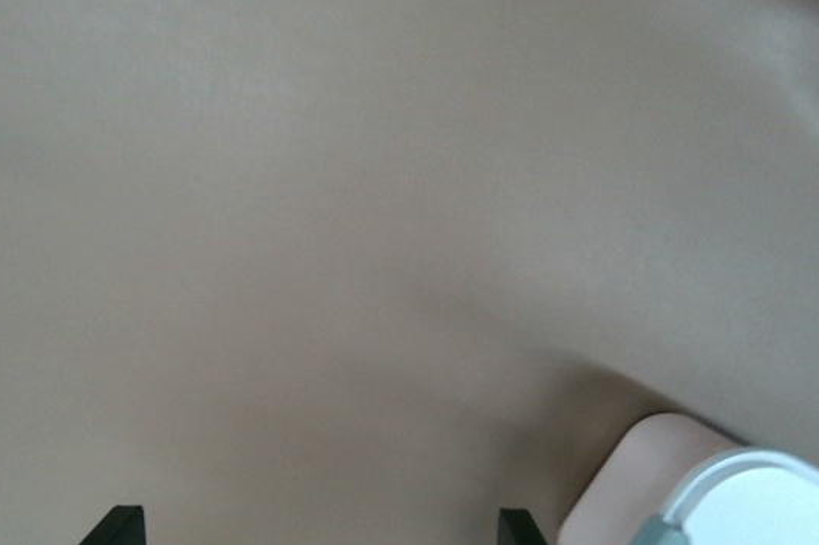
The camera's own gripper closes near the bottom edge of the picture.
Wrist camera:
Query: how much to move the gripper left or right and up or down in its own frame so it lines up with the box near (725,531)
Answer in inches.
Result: Right by 11.2 inches, down by 5.0 inches.
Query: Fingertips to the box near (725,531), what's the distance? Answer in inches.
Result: 16.3 inches.
